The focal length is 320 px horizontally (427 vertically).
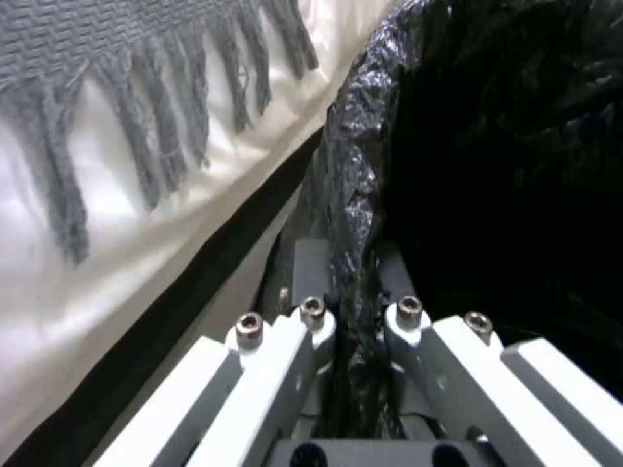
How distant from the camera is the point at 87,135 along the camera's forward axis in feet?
0.745

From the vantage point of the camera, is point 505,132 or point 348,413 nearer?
point 348,413

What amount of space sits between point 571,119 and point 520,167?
3.0cm

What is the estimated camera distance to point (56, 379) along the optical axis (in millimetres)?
235

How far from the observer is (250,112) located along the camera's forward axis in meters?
0.371

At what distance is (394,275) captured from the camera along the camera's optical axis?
0.342ft

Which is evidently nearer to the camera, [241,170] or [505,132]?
[505,132]

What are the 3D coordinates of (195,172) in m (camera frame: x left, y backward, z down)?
(0.112, -0.306, -0.044)

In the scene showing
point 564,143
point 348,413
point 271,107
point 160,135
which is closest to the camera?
point 348,413

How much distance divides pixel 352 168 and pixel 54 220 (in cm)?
21.4

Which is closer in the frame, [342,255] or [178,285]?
[342,255]

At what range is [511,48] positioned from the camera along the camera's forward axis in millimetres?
158

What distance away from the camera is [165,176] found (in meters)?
0.277

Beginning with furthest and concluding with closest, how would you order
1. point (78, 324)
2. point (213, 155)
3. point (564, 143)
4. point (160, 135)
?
point (213, 155)
point (160, 135)
point (78, 324)
point (564, 143)

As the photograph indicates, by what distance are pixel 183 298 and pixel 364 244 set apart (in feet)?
1.064

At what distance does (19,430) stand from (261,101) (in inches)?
12.25

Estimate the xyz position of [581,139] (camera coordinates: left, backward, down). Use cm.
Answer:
(-15.1, -17.5, -3.9)

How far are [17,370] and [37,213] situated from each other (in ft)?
0.260

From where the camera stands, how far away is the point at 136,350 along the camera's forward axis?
12.81 inches

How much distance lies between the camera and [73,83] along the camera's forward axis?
21.8cm

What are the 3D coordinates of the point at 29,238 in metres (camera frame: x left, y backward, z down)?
(0.181, -0.201, 0.003)

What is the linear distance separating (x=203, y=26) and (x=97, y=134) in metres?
0.133

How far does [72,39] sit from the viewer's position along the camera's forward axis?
0.217 meters
